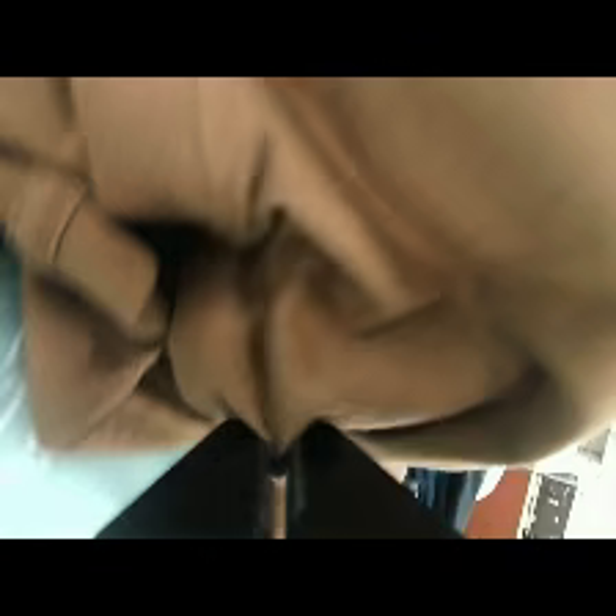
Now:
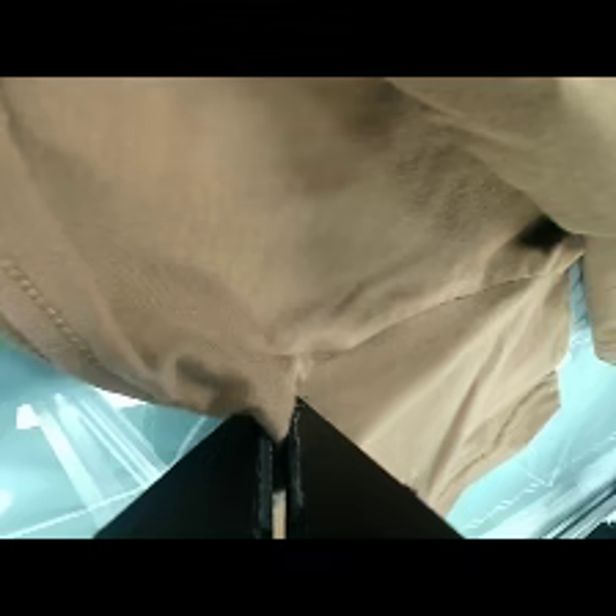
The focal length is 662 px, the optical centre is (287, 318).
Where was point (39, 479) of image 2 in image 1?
out of view
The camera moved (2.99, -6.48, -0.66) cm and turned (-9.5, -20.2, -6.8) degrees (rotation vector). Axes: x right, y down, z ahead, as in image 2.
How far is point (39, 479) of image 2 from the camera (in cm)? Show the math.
Match in image 1: out of view, so can't triangulate
Depth ≈ 15.5 cm
